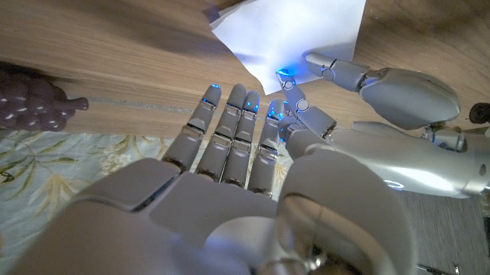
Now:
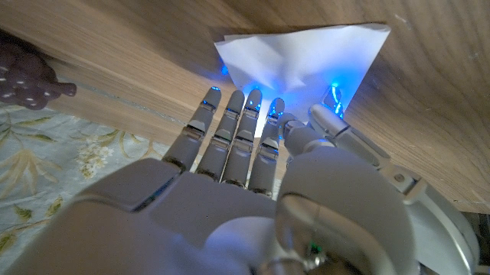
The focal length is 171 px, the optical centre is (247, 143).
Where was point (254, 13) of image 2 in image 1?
out of view
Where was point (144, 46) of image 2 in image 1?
[142, 39]
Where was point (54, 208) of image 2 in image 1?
hidden
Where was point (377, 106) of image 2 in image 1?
[379, 38]
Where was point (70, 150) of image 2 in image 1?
[93, 165]
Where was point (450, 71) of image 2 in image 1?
out of view
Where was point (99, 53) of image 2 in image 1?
[100, 59]
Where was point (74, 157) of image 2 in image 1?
[98, 170]
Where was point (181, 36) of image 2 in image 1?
[176, 18]
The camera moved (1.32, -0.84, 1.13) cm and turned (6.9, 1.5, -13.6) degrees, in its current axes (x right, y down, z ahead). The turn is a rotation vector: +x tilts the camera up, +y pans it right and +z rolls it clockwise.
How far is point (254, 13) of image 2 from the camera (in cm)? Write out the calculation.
In image 1: out of view, so can't triangulate
Estimated depth ≈ 10.8 cm
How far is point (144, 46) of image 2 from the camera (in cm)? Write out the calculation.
In image 1: (142, 39)
Lens distortion: small, but non-square pixels can throw off triangulation
Estimated depth ≈ 15.4 cm
